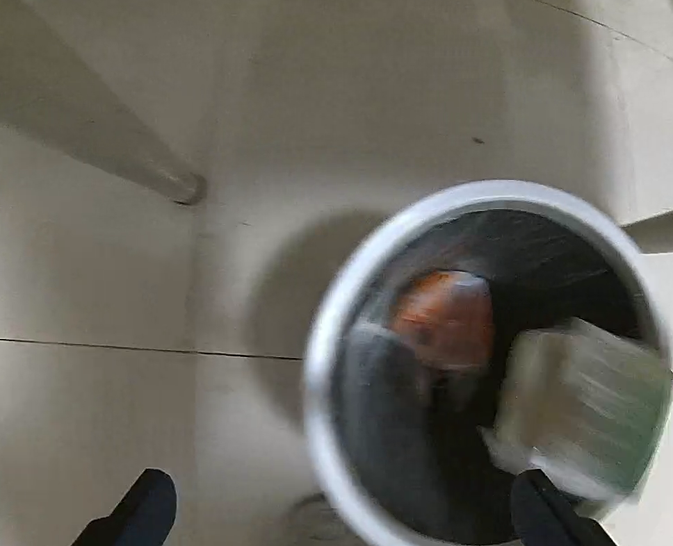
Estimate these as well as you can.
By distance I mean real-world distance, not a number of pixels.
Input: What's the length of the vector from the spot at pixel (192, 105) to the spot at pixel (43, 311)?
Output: 34.6 cm
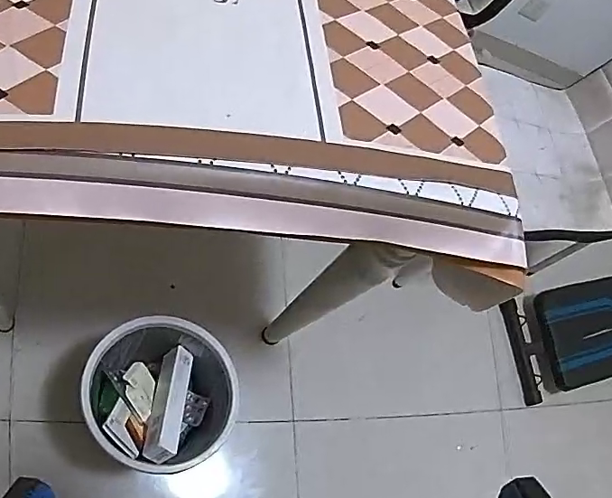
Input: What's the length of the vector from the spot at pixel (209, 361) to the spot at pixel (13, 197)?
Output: 53.2 cm
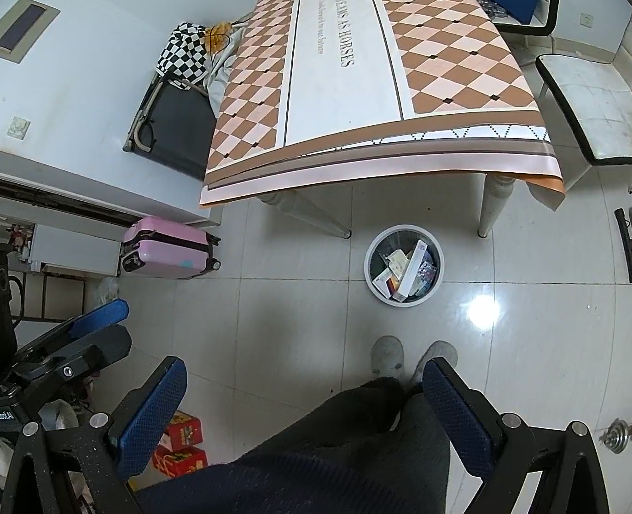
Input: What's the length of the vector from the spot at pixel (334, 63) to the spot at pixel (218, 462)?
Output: 190.9 cm
